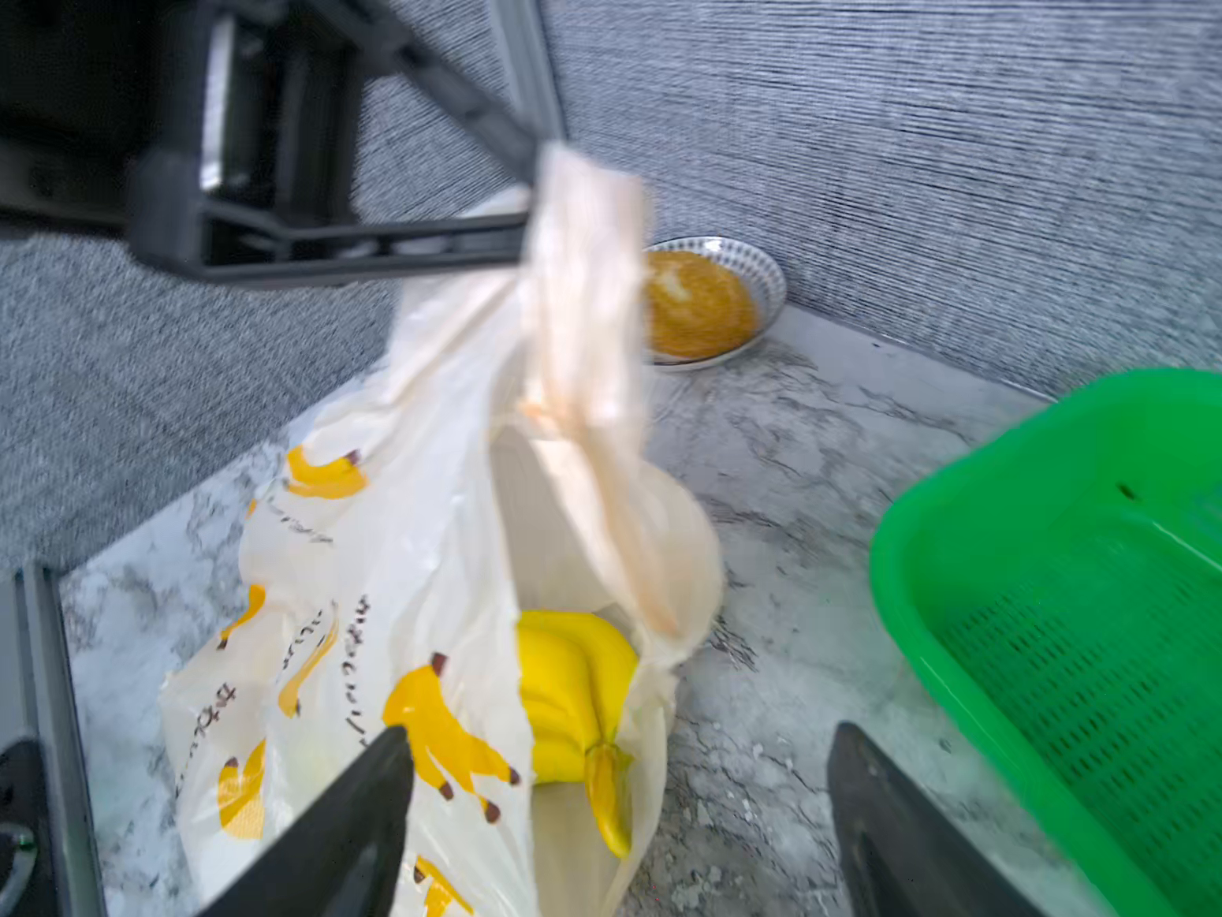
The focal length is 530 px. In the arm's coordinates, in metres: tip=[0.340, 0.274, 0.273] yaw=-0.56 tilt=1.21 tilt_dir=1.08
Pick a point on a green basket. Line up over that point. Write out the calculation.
Green basket: at (1138, 576)
Spot straight below the gripper: (707, 908)
Offset right in the image ≈ 0.294 m
Offset up in the image ≈ 0.157 m
Image right, in the arm's axes = (cos(yaw), sin(yaw)) = (cos(-0.56), sin(-0.56)) = (0.847, -0.531)
Image up, in the arm's axes = (-sin(yaw), cos(yaw)) = (0.531, 0.847)
Move = offset right × image right + offset up × image up = 0.294 × (0.847, -0.531) + 0.157 × (0.531, 0.847) = (0.332, -0.023) m
New position = tip + move = (0.340, 0.274) + (0.332, -0.023) = (0.672, 0.251) m
Distance to move = √(0.332² + (-0.023)²) = 0.333 m
Lined up before the move (within 0.02 m)? 0.333 ≥ 0.02, so no
